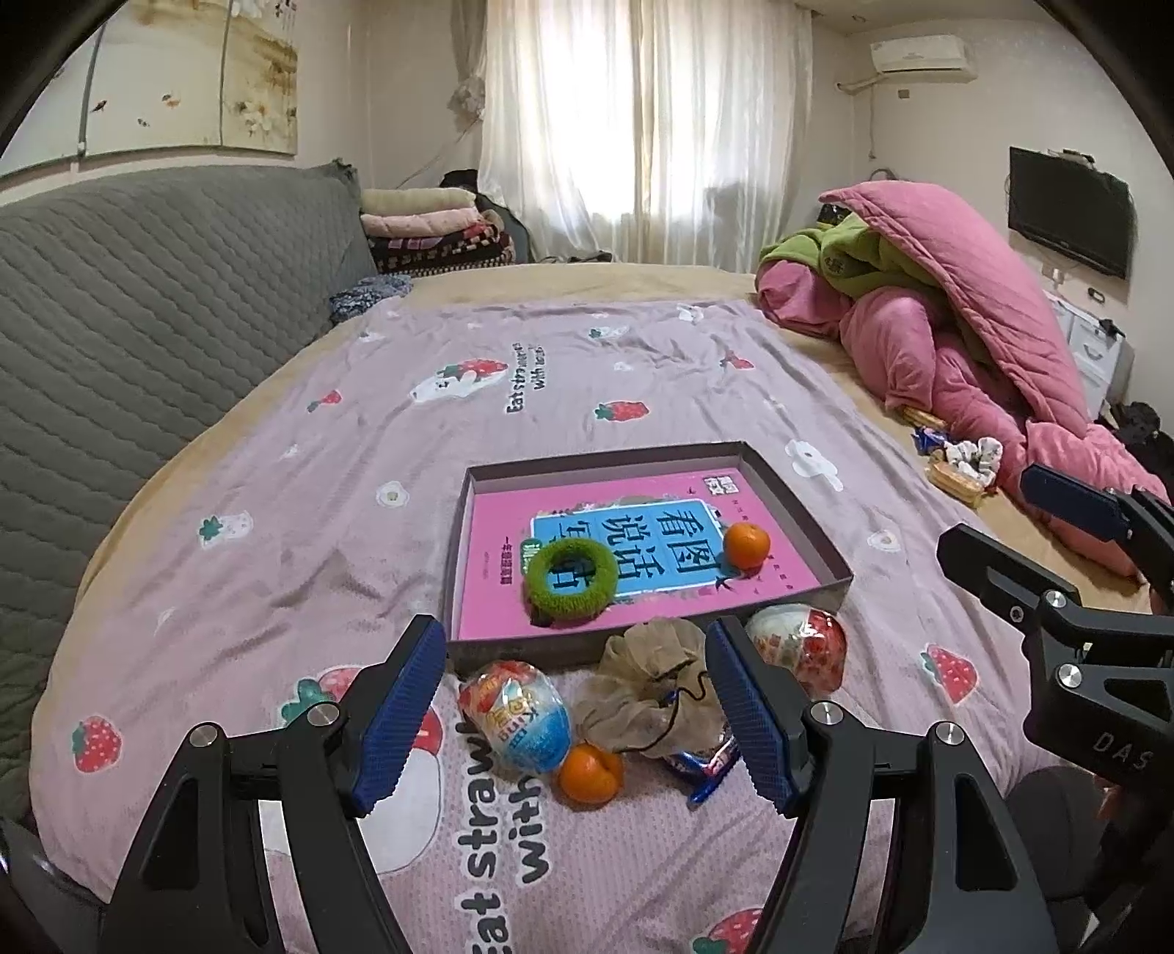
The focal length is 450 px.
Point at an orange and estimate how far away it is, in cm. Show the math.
Pixel: (748, 547)
Opposite edges: (731, 569), (759, 526)
Size in the image = sqrt((759 - 731)^2 + (569 - 526)^2) = 51 px
Actual size: about 4.2 cm
Depth = focal length * actual size / size in the image = 450 * 4.2 / 51 = 37.1 cm
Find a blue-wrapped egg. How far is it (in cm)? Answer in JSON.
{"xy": [517, 715], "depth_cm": 22.6}
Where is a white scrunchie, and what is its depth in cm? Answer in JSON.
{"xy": [960, 461], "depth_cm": 46.2}
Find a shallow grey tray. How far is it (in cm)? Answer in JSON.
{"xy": [806, 528], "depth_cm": 36.9}
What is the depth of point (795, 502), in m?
0.387
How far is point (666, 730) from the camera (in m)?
0.209
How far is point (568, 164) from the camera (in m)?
2.165
